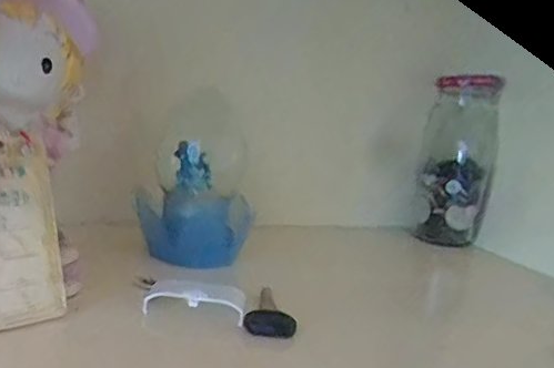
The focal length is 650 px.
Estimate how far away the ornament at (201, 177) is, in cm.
45.4
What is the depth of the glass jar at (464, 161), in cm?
54.3
